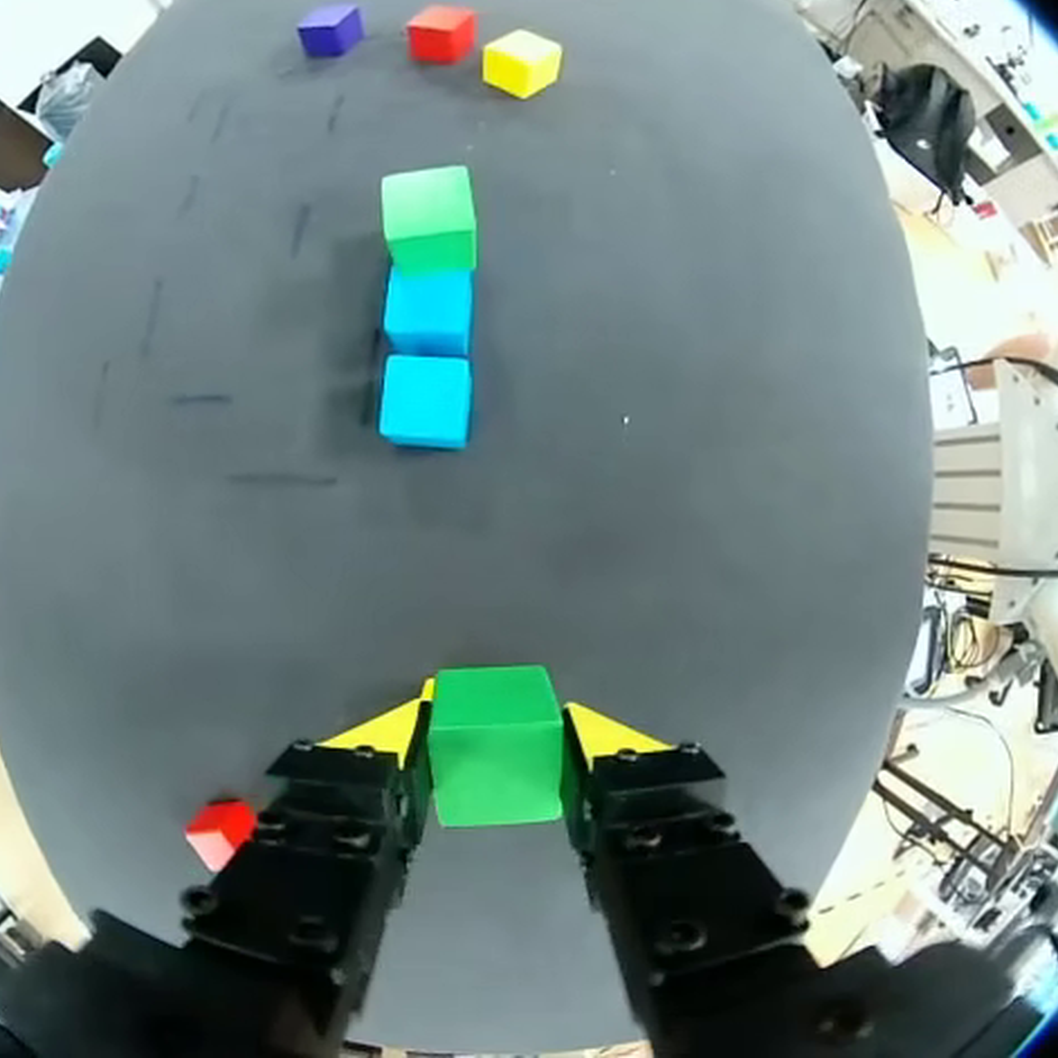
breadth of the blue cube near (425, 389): 1.2 inches
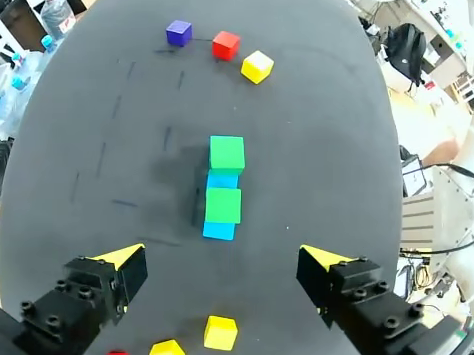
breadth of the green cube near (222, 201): 1.1 inches
